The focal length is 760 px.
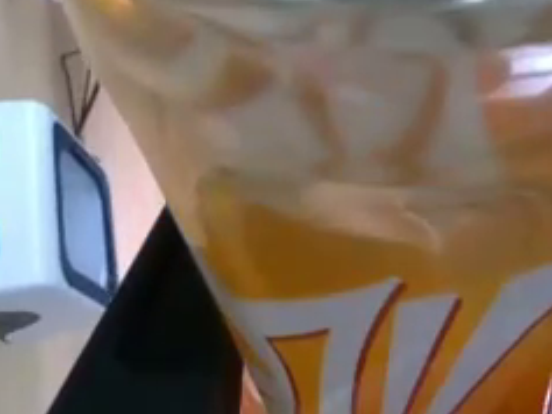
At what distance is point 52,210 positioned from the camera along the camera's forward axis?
1.201 ft

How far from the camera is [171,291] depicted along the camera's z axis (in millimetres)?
92

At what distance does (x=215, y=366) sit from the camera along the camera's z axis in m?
0.083

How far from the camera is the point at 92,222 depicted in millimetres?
426

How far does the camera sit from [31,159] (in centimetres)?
36.8

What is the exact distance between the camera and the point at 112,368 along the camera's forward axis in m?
0.083

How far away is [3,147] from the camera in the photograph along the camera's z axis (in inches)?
14.46
